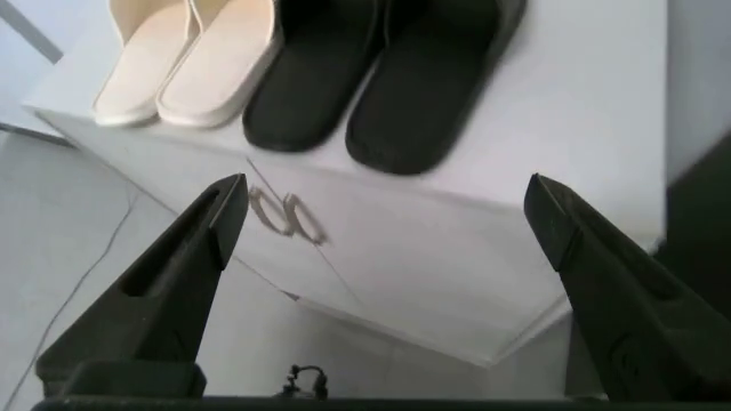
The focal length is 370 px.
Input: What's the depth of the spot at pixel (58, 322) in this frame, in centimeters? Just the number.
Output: 104
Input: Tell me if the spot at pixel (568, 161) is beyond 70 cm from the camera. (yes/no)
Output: No
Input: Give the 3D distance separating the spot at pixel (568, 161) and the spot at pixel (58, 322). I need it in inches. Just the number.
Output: 52
